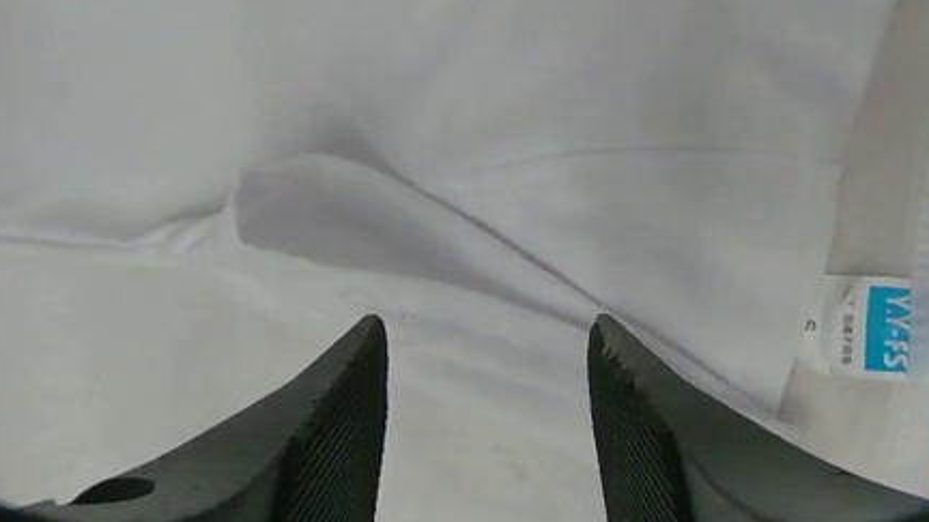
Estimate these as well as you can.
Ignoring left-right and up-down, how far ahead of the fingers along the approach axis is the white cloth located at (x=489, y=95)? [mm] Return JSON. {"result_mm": 86}
